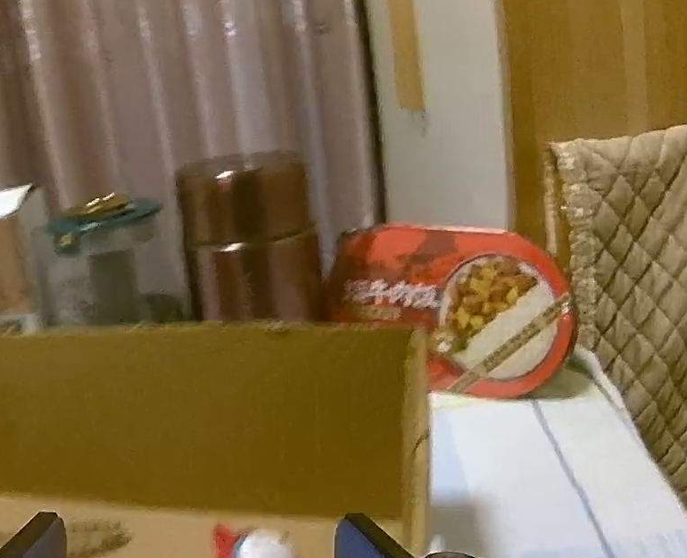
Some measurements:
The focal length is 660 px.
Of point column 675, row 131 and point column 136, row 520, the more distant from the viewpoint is point column 675, row 131.
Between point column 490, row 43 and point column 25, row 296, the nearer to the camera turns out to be point column 25, row 296.
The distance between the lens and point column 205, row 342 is 355 millimeters.
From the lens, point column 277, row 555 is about 303 millimeters away.
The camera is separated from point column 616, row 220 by 571 millimeters.
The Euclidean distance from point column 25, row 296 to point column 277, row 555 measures 324 millimeters.
